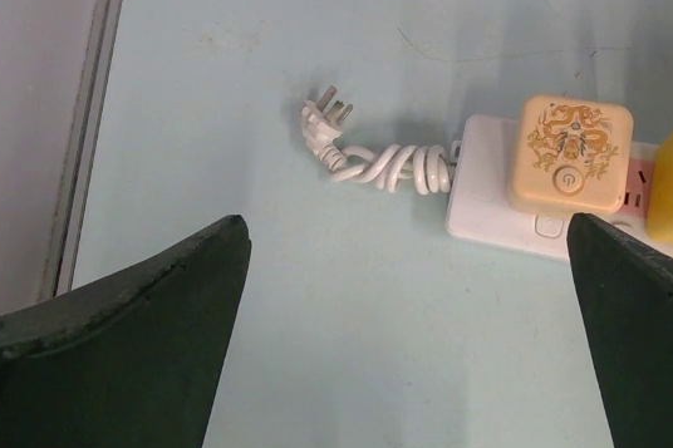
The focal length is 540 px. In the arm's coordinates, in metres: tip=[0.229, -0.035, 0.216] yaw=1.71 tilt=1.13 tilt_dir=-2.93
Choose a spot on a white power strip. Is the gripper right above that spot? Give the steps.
White power strip: pixel (485, 222)
Going straight down, the gripper lands at: (458, 264)
Offset right in the image ≈ 0.018 m
Offset up in the image ≈ 0.024 m
Image right, in the arm's axes = (cos(yaw), sin(yaw)) = (cos(1.71), sin(1.71)) = (-0.139, 0.990)
Image up, in the arm's axes = (-sin(yaw), cos(yaw)) = (-0.990, -0.139)
Move = offset right · image right + offset up · image up = 0.018 · (-0.139, 0.990) + 0.024 · (-0.990, -0.139) = (-0.026, 0.014) m
Target = tip + move = (0.229, -0.035) + (-0.026, 0.014) = (0.203, -0.021) m
Length of the move = √((-0.026)² + 0.014²) = 0.030 m
Lined up (within 0.02 m)? 0.030 ≥ 0.02, so no
